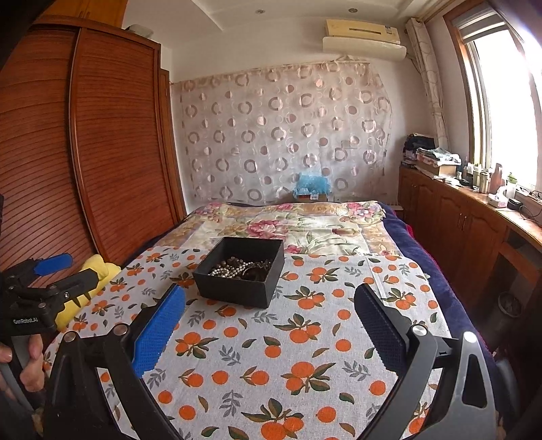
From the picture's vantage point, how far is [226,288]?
1.034 ft

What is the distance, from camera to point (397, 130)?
1.696 m

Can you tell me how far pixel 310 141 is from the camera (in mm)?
1956

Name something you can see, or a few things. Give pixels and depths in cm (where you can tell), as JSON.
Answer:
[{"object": "yellow plush toy", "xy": [109, 273], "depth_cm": 58.7}, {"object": "wooden wardrobe", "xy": [102, 152], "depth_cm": 73.5}, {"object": "black open box", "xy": [242, 279]}]

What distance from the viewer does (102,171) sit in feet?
2.483

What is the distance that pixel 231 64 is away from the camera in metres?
1.701

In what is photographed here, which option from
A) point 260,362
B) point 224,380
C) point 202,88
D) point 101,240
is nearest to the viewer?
point 224,380

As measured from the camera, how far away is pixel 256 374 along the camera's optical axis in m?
0.211

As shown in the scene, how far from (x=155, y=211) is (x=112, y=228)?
0.384 m

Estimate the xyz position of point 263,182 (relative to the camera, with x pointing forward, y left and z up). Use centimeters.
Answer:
(219.4, 6.7, 49.5)

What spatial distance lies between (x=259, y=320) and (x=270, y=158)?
1.983 metres

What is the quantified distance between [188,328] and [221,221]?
3.831 feet

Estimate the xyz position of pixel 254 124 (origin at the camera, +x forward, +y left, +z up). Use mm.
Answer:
(1941, 151, 1068)

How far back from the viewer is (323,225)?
1.223 metres

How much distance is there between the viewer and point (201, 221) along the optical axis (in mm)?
1352

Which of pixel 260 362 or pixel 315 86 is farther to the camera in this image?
pixel 315 86

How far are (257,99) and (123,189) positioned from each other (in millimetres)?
1577

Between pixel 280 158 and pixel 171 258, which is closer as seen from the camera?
pixel 171 258
